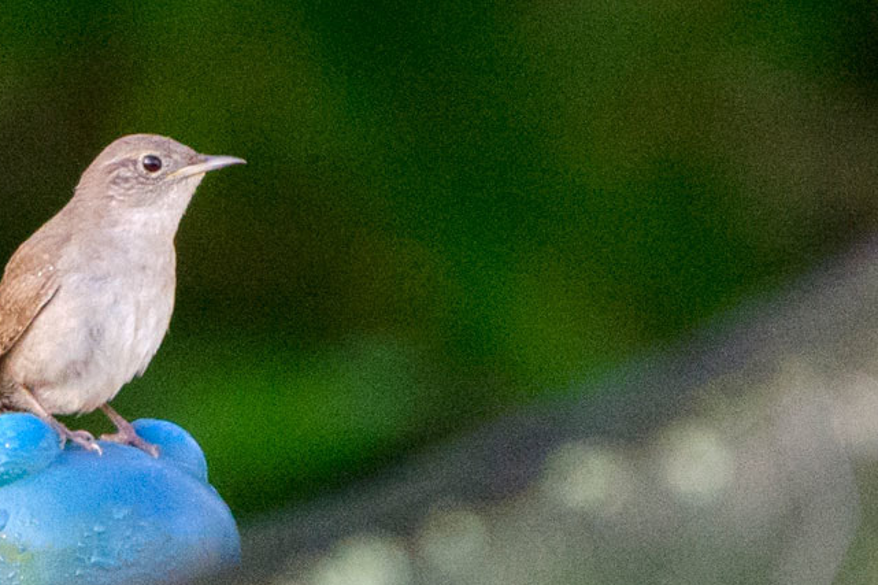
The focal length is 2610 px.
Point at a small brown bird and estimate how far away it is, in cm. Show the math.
Location: (92, 291)
Endpoints: (29, 408), (171, 140)
Span in pixels = sqrt((171 - 29)^2 + (408 - 140)^2) = 303 px
True span ≈ 6.1 cm
Distance from the camera = focal length * true span / span in pixels = 2610 * 6.1 / 303 = 52.5 cm
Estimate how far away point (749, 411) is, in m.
0.333
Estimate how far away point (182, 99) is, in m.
0.665
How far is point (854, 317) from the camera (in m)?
0.337
